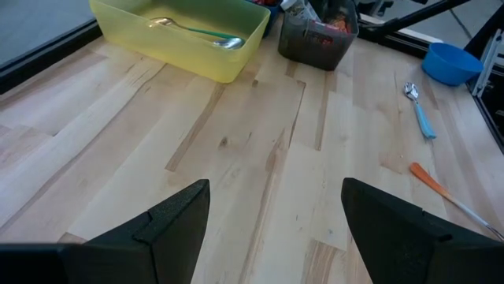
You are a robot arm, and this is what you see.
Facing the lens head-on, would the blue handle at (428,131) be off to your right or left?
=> left
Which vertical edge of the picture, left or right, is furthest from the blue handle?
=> left
